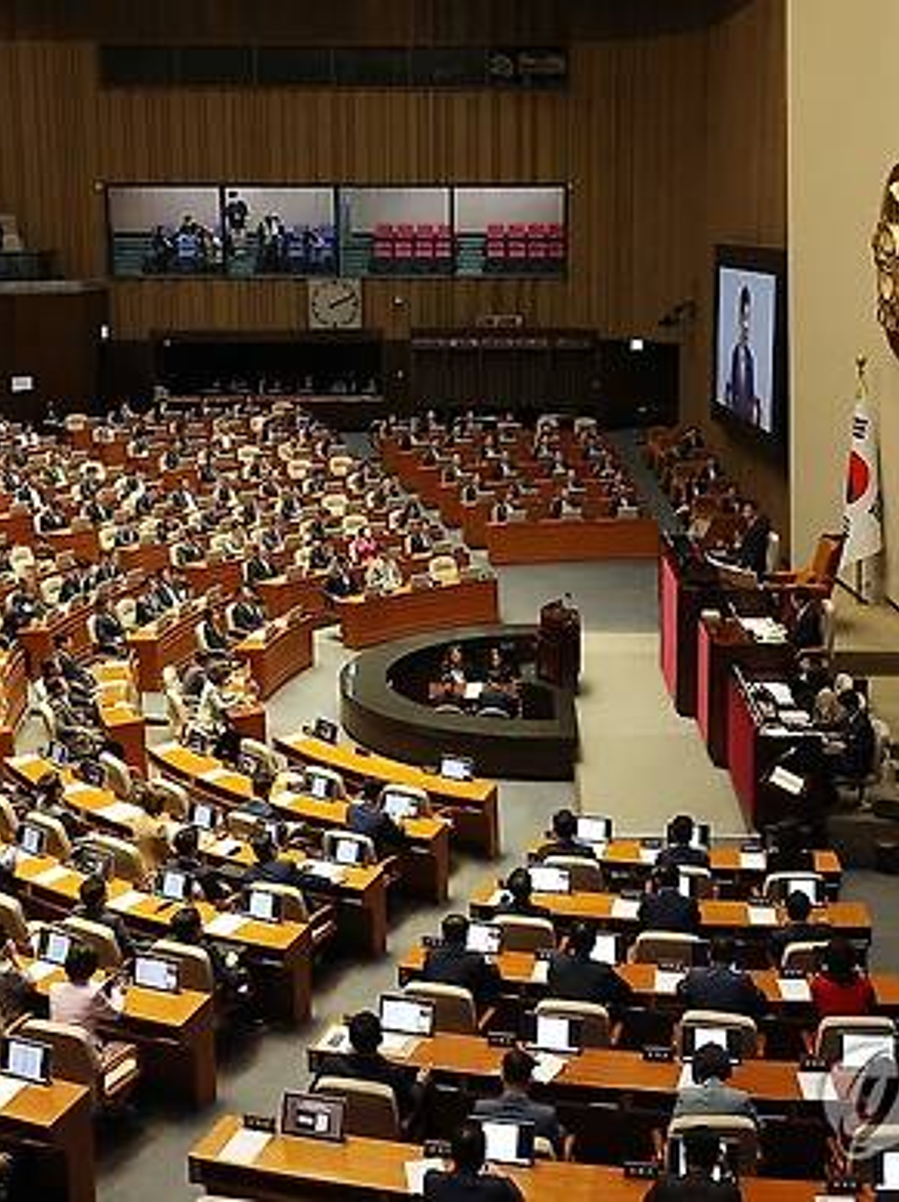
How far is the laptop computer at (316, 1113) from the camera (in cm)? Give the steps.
Endpoints: (280, 1116), (344, 1116)
Physical size ≈ 30.0 cm
Size in pixels = 344 - 280 = 64 px
Focal length ≈ 1690 px
Depth = focal length · physical size / size in pixels = 1690 · 30.0 / 64 = 792.2 cm
